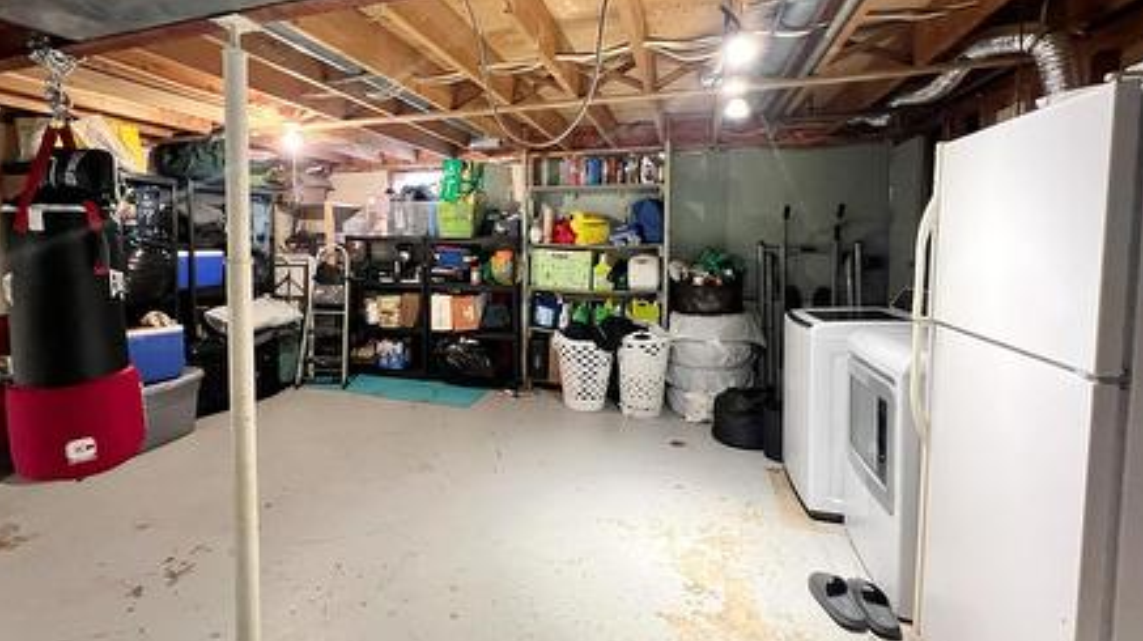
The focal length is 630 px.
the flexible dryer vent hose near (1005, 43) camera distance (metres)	2.39
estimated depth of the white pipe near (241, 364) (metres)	1.89
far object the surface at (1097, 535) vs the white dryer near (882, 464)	white dryer near (882, 464)
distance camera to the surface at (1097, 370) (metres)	1.34
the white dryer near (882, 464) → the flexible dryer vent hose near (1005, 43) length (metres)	1.67
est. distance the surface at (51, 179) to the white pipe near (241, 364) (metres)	0.71
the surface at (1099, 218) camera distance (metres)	1.34
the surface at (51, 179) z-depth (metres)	1.67
